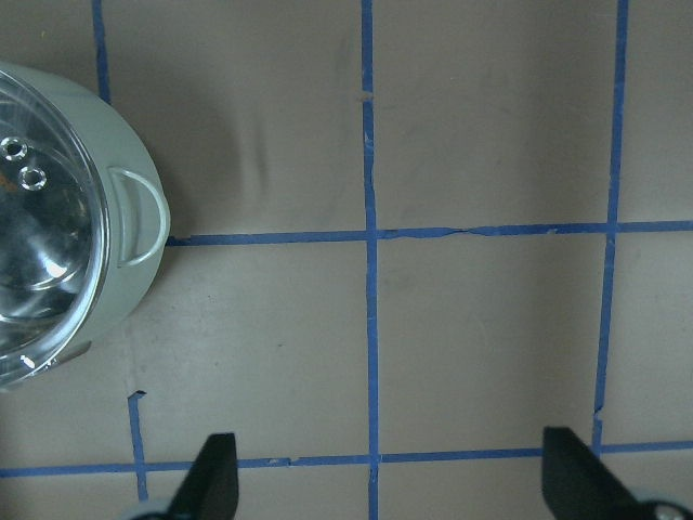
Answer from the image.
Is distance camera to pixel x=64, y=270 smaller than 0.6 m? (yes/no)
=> Yes.
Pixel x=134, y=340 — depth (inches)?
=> Its depth is about 19.8 in.
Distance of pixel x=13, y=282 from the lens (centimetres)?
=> That's 44.5 cm.
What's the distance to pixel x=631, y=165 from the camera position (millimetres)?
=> Somewhere near 482 mm.
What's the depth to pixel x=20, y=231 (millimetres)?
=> Depth: 438 mm.
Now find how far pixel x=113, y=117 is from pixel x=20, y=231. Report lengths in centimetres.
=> The distance is about 13.4 cm.
